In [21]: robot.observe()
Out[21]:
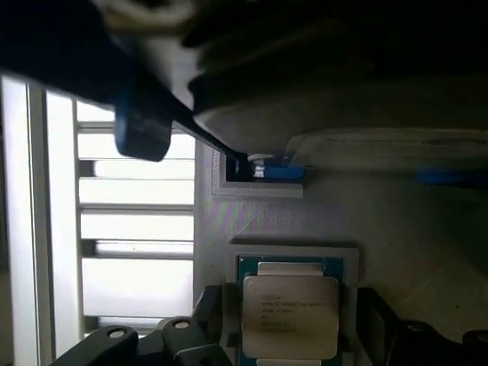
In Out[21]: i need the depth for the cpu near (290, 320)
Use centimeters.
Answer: 14.9 centimeters.
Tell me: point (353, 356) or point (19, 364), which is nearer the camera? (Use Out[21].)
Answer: Point (353, 356).
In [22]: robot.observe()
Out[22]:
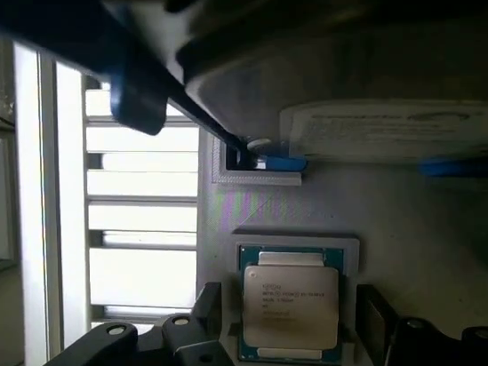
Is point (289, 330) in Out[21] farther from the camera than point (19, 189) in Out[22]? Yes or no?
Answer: No.
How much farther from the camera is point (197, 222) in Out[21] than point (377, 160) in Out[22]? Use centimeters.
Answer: 2.4 centimeters.
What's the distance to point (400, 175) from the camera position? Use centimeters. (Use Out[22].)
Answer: 15.7 centimeters.
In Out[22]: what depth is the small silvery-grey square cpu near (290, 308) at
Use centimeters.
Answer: 15.1 centimeters.
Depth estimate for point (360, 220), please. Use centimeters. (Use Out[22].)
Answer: 15.9 centimeters.
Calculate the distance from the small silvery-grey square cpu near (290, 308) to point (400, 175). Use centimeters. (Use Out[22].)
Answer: 7.8 centimeters.
